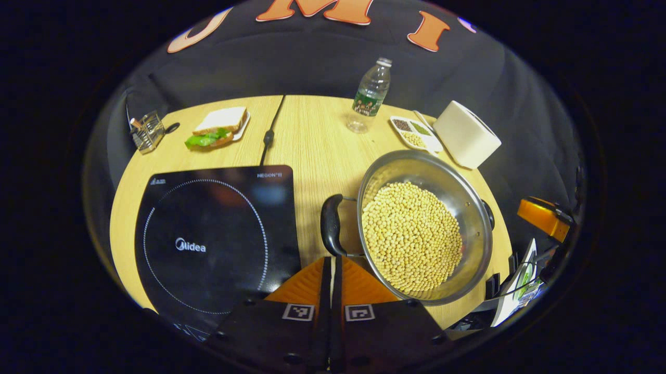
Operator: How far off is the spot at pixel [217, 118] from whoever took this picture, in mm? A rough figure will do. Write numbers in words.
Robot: Two hundred forty-seven millimetres.
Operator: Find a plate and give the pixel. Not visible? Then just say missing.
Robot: [242, 128]
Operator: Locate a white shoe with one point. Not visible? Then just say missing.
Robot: missing
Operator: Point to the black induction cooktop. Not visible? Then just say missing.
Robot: [213, 234]
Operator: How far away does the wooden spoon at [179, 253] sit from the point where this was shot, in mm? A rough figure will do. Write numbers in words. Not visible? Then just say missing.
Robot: missing
